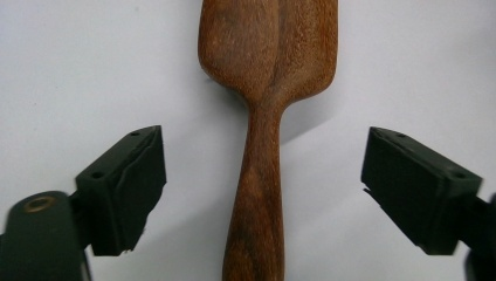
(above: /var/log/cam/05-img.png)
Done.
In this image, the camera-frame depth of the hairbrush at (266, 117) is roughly 0.133 m.
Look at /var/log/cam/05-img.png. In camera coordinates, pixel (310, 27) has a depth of 0.144 m.
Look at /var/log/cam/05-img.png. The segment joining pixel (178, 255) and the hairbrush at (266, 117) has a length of 0.086 m.
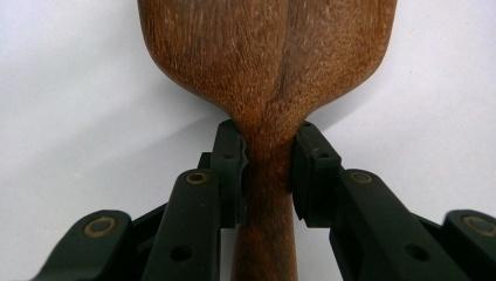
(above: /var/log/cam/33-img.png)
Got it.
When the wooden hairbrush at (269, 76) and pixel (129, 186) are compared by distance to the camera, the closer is the wooden hairbrush at (269, 76).
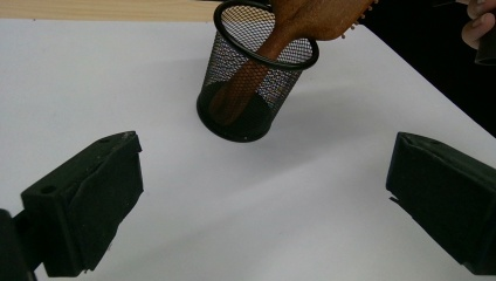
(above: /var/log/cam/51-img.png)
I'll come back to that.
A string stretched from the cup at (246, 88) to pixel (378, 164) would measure 0.199 m.
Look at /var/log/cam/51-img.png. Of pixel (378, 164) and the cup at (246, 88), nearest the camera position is the cup at (246, 88).
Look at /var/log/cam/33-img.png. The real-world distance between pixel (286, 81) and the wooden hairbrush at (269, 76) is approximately 0.005 m.
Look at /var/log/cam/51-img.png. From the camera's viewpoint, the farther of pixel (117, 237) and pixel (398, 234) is pixel (398, 234).
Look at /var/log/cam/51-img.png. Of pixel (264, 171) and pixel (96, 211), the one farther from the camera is pixel (264, 171).
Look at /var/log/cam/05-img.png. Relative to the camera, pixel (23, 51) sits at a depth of 0.158 m.
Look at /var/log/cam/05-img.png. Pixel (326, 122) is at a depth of 0.172 m.
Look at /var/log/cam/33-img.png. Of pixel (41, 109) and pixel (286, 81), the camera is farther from pixel (41, 109).
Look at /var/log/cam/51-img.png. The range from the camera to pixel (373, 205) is 0.262 m.
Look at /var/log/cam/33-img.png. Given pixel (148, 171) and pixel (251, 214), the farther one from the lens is pixel (148, 171).
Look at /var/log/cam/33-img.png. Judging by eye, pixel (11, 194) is 0.106 m from the camera.
